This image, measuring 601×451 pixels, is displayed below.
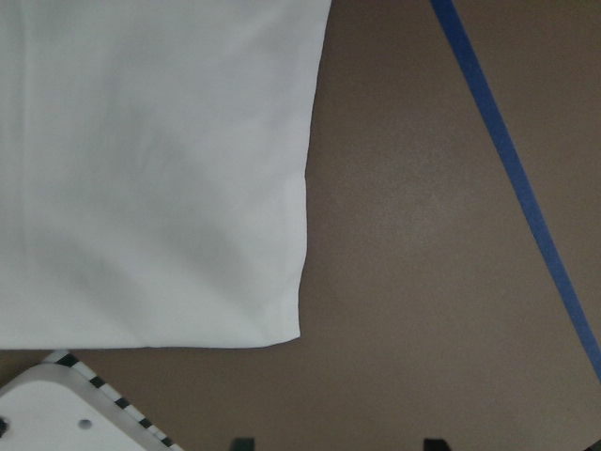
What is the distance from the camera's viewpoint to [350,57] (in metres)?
0.215

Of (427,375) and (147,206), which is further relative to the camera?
(427,375)

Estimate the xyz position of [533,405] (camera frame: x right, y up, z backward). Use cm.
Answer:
(16.8, -13.1, -31.3)

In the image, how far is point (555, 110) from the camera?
9.66 inches

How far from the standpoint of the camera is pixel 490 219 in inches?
10.19

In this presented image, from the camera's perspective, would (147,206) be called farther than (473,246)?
No

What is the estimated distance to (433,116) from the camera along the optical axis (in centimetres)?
23.3

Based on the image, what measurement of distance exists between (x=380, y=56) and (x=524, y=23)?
0.080 m

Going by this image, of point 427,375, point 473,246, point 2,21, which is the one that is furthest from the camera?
point 427,375

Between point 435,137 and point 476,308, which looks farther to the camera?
point 476,308

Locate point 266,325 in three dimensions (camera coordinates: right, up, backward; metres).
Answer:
(-0.020, -0.057, -0.245)

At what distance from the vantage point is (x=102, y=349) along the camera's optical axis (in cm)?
23.7

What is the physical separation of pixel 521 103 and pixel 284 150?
0.443 ft

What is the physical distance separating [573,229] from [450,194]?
92mm

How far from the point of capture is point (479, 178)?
0.817ft

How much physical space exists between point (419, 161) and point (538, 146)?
0.241 ft

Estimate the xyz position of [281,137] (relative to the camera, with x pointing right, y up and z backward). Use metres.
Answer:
(-0.010, 0.044, -0.220)

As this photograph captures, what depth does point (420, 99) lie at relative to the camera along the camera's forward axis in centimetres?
22.8

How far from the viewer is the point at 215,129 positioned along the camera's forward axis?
0.690 feet

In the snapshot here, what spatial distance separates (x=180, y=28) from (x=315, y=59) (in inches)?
2.53

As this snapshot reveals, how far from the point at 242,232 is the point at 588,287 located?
0.770ft

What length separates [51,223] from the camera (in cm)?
20.9

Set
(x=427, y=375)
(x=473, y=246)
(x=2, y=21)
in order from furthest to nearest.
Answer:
(x=427, y=375)
(x=473, y=246)
(x=2, y=21)
